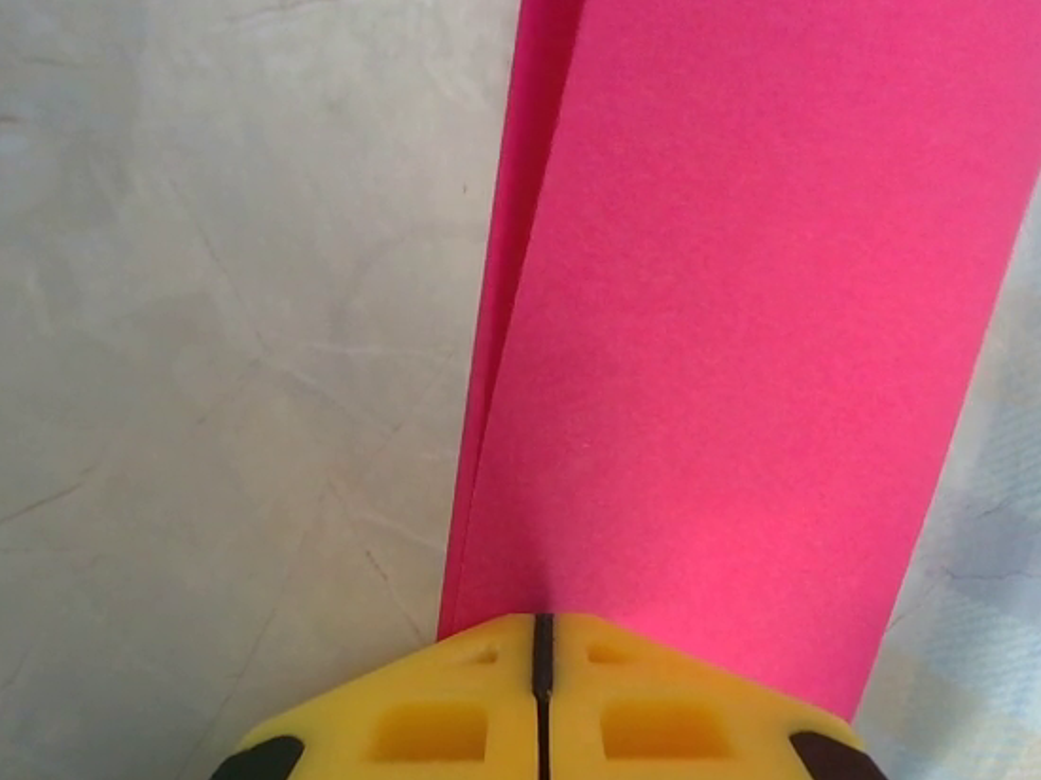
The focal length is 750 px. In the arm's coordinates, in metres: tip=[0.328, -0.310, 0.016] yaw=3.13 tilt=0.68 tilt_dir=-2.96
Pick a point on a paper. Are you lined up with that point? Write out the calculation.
Paper: at (807, 114)
Where the gripper would land if it went straight down: (531, 647)
Offset right in the image ≈ 0.042 m
Offset up in the image ≈ 0.063 m
Image right, in the arm's axes = (cos(yaw), sin(yaw)) = (cos(3.13), sin(3.13)) = (-1.000, 0.012)
Image up, in the arm's axes = (-sin(yaw), cos(yaw)) = (-0.012, -1.000)
Move = offset right × image right + offset up × image up = 0.042 × (-1.000, 0.012) + 0.063 × (-0.012, -1.000) = (-0.043, -0.062) m
Target = tip + move = (0.328, -0.310) + (-0.043, -0.062) = (0.285, -0.372) m
Length of the move = √((-0.043)² + (-0.062)²) = 0.075 m
Lined up (within 0.02 m)? 0.075 ≥ 0.02, so no
